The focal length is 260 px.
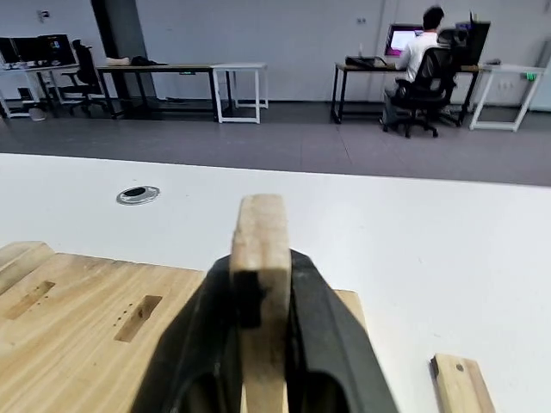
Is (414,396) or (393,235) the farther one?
(393,235)

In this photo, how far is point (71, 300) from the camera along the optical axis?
168 mm

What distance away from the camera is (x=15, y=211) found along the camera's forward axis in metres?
0.31

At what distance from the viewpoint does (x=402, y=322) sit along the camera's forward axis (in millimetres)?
187

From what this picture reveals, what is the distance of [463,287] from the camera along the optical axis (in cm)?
21.2

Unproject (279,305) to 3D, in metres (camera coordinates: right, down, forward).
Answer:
(0.002, 0.019, 0.063)

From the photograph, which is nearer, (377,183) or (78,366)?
(78,366)

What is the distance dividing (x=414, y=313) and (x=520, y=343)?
0.216 feet

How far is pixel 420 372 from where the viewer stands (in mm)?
161

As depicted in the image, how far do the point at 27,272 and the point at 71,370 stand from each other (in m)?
0.10

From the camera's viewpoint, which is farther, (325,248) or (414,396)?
(325,248)

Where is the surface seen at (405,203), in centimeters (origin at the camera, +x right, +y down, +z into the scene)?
(15.8, -2.7, 31.1)

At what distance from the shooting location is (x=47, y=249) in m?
0.21

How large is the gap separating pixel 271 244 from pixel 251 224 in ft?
0.03

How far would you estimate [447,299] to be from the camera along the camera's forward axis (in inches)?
7.96

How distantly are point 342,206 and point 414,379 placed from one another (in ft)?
0.63

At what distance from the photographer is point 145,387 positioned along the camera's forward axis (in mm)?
52

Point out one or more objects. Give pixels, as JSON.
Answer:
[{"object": "short crossbar", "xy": [261, 231]}]
